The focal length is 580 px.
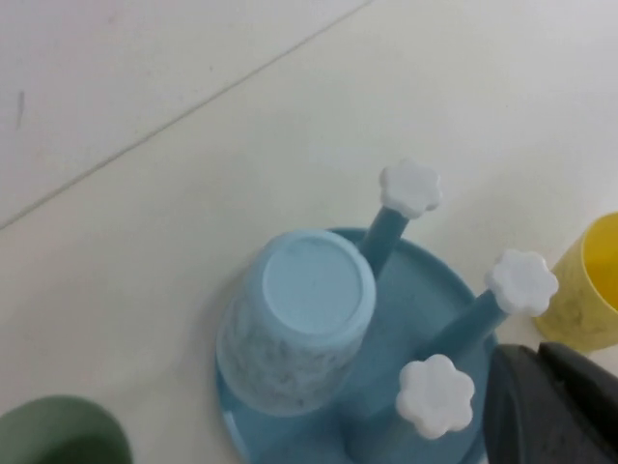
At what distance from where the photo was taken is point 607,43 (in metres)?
0.633

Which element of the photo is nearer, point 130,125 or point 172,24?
point 172,24

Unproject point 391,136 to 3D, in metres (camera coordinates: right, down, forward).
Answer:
(0.077, -0.092, 0.522)

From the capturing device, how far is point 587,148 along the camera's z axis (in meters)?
0.547

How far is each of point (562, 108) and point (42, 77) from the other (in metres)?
0.462

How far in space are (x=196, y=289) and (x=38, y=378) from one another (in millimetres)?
115

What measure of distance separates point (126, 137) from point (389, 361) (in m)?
0.260

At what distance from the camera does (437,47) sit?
0.591m

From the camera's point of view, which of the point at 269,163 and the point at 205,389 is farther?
the point at 269,163

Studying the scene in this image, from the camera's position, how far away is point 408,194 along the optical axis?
1.008 feet

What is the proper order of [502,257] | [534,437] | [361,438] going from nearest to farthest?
[534,437], [502,257], [361,438]

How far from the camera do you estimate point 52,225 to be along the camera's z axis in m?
0.428

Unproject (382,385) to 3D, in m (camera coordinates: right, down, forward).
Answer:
(0.053, 0.099, 0.399)

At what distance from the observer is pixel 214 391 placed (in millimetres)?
383

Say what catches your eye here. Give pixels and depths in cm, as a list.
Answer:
- cup (300, 320): 27.4 cm

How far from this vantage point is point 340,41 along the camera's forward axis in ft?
1.891

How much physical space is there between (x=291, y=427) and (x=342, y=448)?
3.5 centimetres

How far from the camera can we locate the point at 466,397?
0.255 metres
